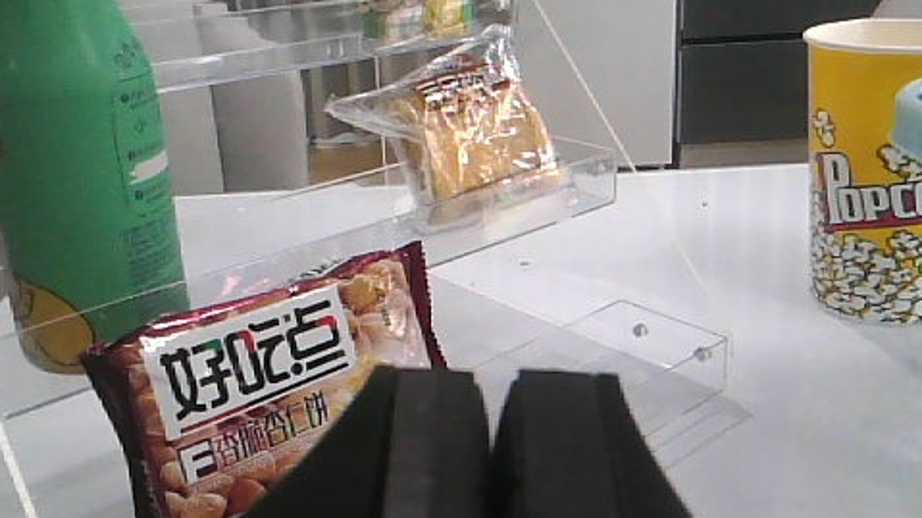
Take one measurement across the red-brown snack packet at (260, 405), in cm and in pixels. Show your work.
Physical size ≈ 13.0 cm
Edge pixels: (126, 452), (436, 346)
Apparent size = √((436 − 126)² + (452 − 346)²) = 328 px
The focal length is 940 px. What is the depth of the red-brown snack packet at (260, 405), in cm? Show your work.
Distance = focal length × physical size / apparent size = 940 × 13.0 / 328 = 37.3 cm
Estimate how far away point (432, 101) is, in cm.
48.9
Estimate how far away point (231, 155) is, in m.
1.598
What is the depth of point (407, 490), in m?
0.089
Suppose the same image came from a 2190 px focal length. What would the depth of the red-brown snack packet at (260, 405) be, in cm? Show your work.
Distance = focal length × physical size / apparent size = 2190 × 13.0 / 328 = 86.8 cm
